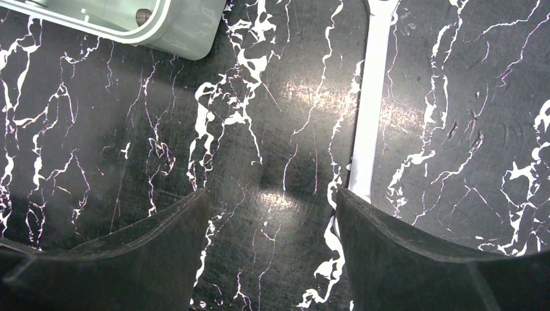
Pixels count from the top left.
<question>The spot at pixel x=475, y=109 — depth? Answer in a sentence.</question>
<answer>In camera coordinates, the spot at pixel x=475, y=109 has a depth of 23.2cm.</answer>
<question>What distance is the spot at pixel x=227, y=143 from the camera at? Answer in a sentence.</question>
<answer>The estimated depth of the spot at pixel x=227, y=143 from the camera is 26.1cm.</answer>
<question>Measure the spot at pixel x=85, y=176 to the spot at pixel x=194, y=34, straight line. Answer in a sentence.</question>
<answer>Measured point to point, the spot at pixel x=85, y=176 and the spot at pixel x=194, y=34 are 19.1cm apart.</answer>
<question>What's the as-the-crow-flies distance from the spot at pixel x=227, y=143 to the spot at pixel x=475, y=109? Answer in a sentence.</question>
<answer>The distance separating the spot at pixel x=227, y=143 and the spot at pixel x=475, y=109 is roughly 21.5cm.</answer>
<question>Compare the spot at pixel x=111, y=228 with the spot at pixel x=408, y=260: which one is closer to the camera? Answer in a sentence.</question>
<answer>When the spot at pixel x=111, y=228 and the spot at pixel x=408, y=260 are compared by distance to the camera, the closer is the spot at pixel x=408, y=260.</answer>
